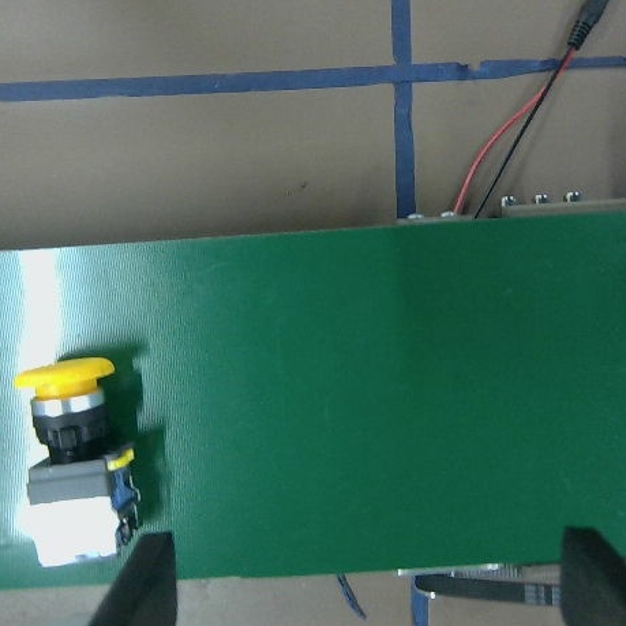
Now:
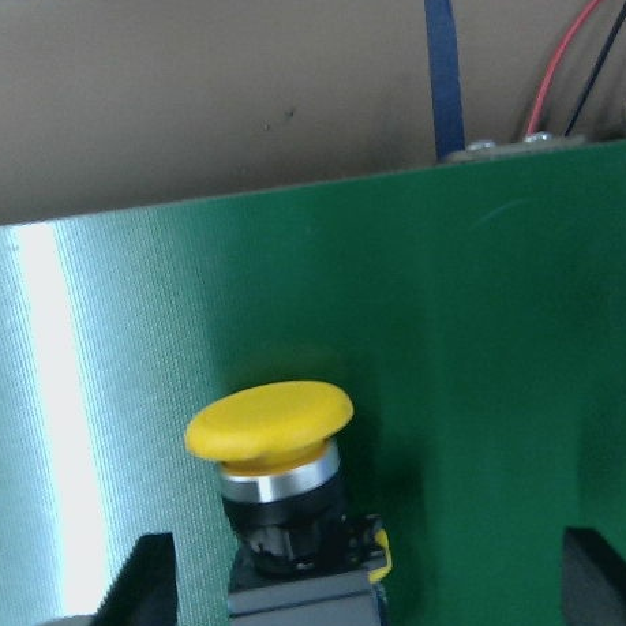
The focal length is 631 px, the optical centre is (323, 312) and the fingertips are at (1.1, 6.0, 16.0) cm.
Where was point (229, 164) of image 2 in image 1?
[261, 215]
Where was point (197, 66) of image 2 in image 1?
[244, 150]
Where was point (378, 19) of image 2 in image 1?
[364, 130]
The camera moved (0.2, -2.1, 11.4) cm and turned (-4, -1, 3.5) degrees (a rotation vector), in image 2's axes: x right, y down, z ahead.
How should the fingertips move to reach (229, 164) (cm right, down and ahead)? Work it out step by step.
Match in image 1: (261, 215)
Lens distortion: small
With the camera's turn undone = (261, 215) rotated by (4, 1, -3.5) degrees = (264, 173)
Shift in x = 264 − 229 = 35 px
Pixels from centre = 264 − 323 = -59 px
Depth = (focal length × move right − pixels from centre × move ahead) / shift = (631 × 0.2 − (-59) × 11.4) / 35 = (126.2 − (-672.6)) / 35 = 798.8 / 35 = 22.8 cm
Right of the camera = (x − centre x) × depth / focal length = (229 − 323) × 22.8 / 631 = -3.4 cm
Down from the camera = (y − centre y) × depth / focal length = (164 − 312) × 22.8 / 631 = -5.3 cm
Offset = (right, down, depth) − fingertips = (-3.4, -5.3, 22.8) − (1.1, 6.0, 16.0) = (-4.5, -11.3, 6.8) cm
Would closing now pinch that exact spot? no
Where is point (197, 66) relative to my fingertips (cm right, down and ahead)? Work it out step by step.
Match in image 1: (244, 150)
Lens distortion: small
With the camera's turn undone = (244, 150) rotated by (4, 1, -3.5) degrees = (242, 107)
Shift in x = 242 − 197 = 45 px
Pixels from centre = 242 − 323 = -81 px
Depth = (focal length × move right − pixels from centre × move ahead) / shift = (631 × 0.2 − (-81) × 11.4) / 45 = (126.2 − (-923.4)) / 45 = 1049.6 / 45 = 23.3 cm
Right of the camera = (x − centre x) × depth / focal length = (197 − 323) × 23.3 / 631 = -4.7 cm
Down from the camera = (y − centre y) × depth / focal length = (66 − 312) × 23.3 / 631 = -9.1 cm
Offset = (right, down, depth) − fingertips = (-4.7, -9.1, 23.3) − (1.1, 6.0, 16.0) = (-5.8, -15.1, 7.3) cm
Would closing now pinch that exact spot? no
